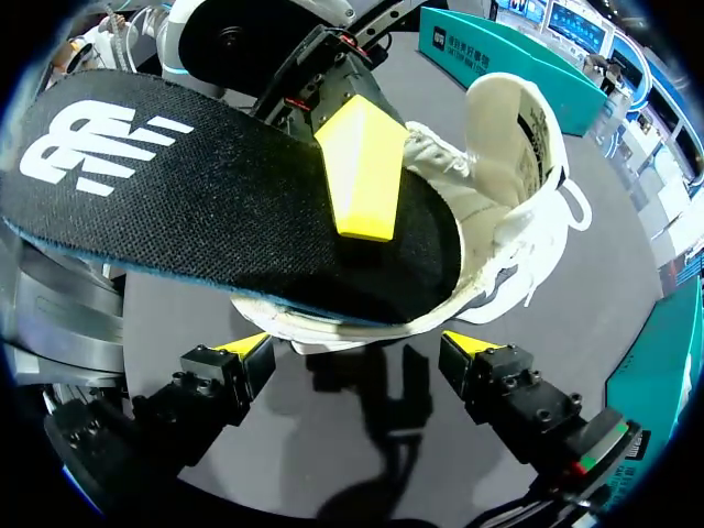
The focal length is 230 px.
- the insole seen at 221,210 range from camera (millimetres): 49
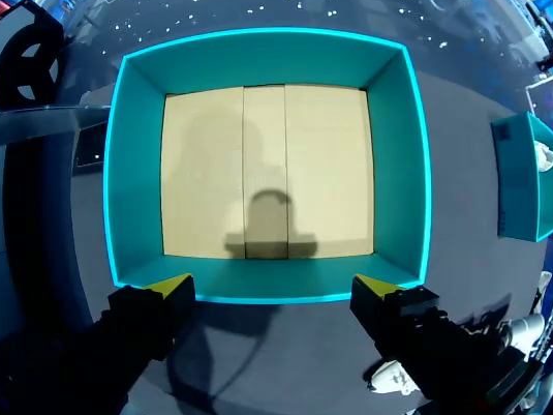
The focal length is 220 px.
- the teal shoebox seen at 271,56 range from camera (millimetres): 239
